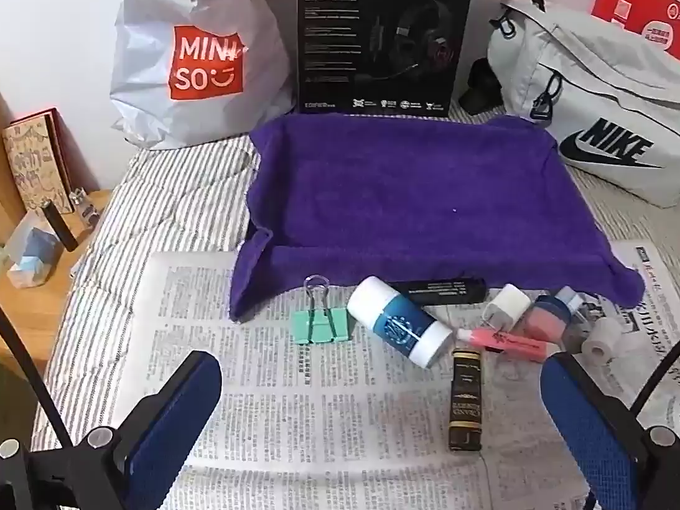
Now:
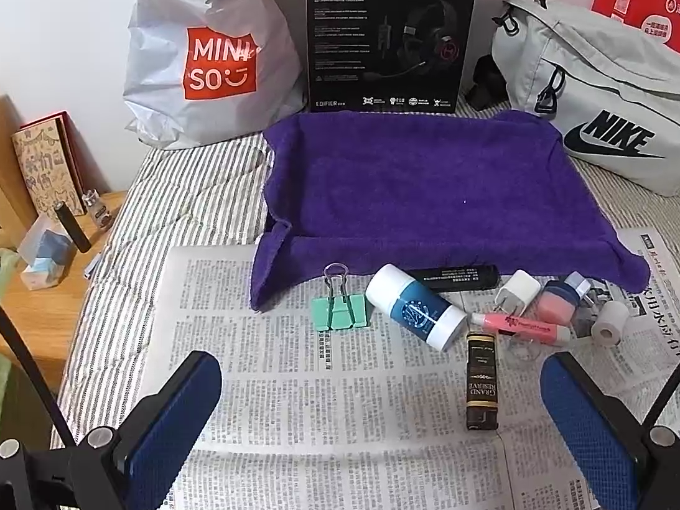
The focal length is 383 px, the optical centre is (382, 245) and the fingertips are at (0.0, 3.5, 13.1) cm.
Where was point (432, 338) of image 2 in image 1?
[415, 355]
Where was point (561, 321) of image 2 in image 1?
[551, 338]
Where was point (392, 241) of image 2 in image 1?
[378, 251]
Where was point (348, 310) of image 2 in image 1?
[329, 323]
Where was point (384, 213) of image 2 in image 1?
[370, 221]
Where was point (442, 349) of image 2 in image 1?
[425, 366]
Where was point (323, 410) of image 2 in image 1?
[301, 427]
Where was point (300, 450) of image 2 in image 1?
[276, 467]
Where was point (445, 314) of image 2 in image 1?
[429, 330]
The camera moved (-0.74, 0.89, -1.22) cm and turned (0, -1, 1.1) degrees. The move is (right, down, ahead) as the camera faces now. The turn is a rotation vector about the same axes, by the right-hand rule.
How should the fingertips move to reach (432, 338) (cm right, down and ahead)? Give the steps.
Same point in image 1: (415, 355)
Lens distortion: too large to triangulate
Estimated depth ≈ 27.1 cm
Right of the camera ≈ 3.6 cm
Down from the camera ≈ 6.8 cm
Offset = (right, down, depth) − fingertips = (3.6, 6.8, 27.1) − (0.0, 3.5, 13.1) = (3.6, 3.3, 14.0) cm
Between the fingers? no
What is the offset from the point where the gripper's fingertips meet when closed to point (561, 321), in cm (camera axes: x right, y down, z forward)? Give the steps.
Same point in image 1: (551, 338)
Lens distortion: too large to triangulate
Estimated depth ≈ 29.5 cm
Right of the camera ≈ 15.2 cm
Down from the camera ≈ 6.4 cm
Offset = (right, down, depth) − fingertips = (15.2, 6.4, 29.5) − (0.0, 3.5, 13.1) = (15.2, 2.9, 16.4) cm
Between the fingers? no
